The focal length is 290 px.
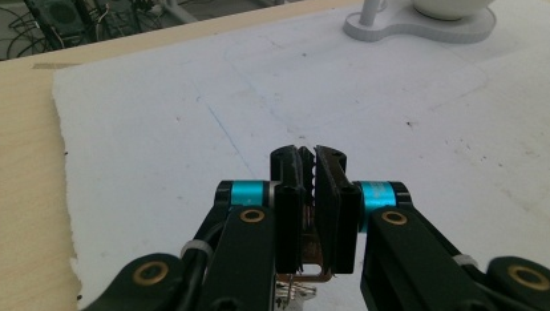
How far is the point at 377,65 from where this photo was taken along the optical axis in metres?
0.358

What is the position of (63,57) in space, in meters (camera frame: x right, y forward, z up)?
(-0.269, 0.366, 0.124)

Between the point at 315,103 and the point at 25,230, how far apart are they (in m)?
0.272

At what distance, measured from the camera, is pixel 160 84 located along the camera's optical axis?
1.016 feet

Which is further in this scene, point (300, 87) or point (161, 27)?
point (161, 27)

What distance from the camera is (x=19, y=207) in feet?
0.754

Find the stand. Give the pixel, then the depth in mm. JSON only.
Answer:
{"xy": [421, 28], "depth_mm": 405}

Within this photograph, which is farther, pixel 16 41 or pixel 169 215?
pixel 16 41

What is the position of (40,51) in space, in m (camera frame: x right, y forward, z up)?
(-1.126, 1.387, 0.501)

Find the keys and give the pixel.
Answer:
(298, 290)

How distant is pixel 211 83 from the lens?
317 mm

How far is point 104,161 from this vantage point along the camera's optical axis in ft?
0.795

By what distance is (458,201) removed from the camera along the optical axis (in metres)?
0.237

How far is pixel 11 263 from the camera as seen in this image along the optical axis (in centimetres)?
20.2

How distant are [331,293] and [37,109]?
1.111ft

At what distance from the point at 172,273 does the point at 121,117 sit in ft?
0.855

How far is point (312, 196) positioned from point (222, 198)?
1.58 inches

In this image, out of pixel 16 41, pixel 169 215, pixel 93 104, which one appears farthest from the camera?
pixel 16 41

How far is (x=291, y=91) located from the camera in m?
0.317
